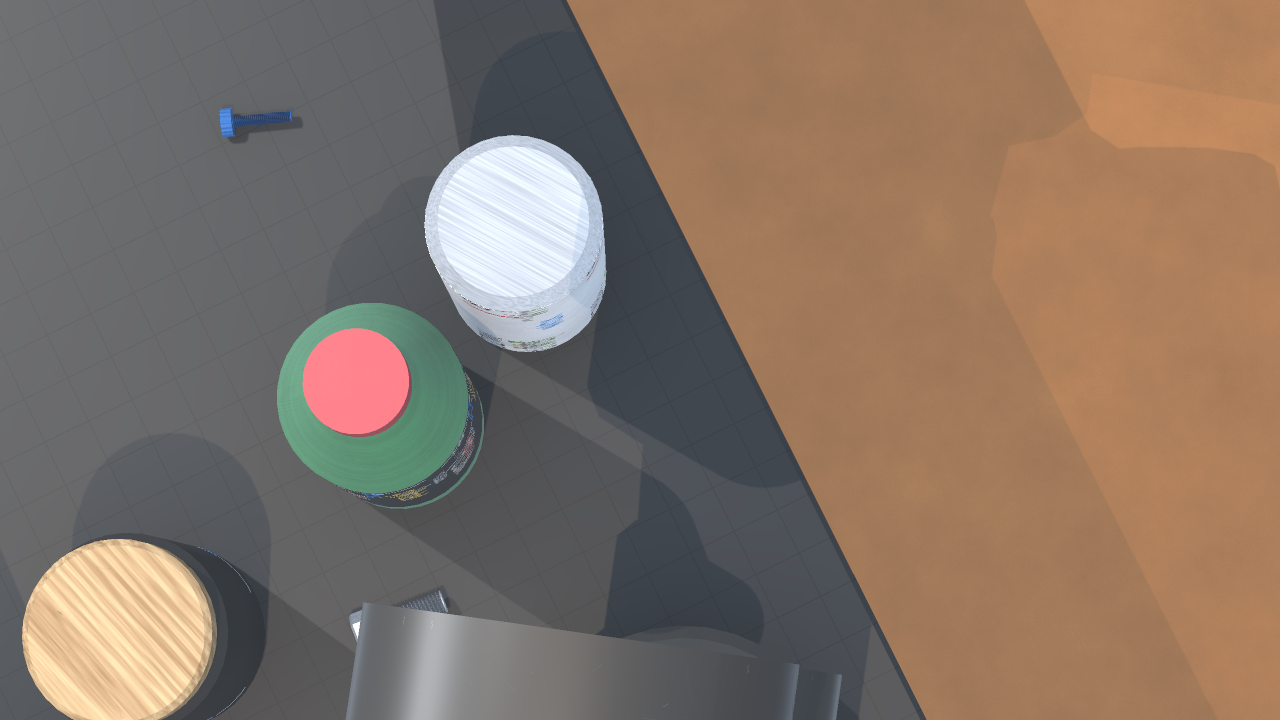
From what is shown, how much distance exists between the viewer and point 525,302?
0.94 m

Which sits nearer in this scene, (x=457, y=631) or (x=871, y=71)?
(x=457, y=631)

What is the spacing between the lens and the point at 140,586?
0.94 m

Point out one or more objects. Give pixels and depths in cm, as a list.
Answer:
- bottle (380, 406): 89.0 cm
- jar (142, 631): 93.6 cm

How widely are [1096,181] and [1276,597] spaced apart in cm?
25.5

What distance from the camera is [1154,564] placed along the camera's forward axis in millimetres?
1773

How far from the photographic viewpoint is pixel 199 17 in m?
1.08

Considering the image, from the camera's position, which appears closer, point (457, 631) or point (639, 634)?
point (457, 631)

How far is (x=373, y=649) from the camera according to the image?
55.7 centimetres

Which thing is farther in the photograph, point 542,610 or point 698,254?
point 698,254

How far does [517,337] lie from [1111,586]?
2.712 ft

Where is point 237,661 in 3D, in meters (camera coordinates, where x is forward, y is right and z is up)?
(0.988, -0.126, -0.094)

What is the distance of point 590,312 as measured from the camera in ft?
3.42

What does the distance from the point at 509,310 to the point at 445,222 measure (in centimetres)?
3.2

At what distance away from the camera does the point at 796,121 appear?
1795 millimetres

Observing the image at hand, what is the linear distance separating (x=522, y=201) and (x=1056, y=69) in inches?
35.87

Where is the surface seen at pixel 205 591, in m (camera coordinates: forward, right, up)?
(0.946, -0.130, -0.069)

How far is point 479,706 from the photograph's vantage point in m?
0.54
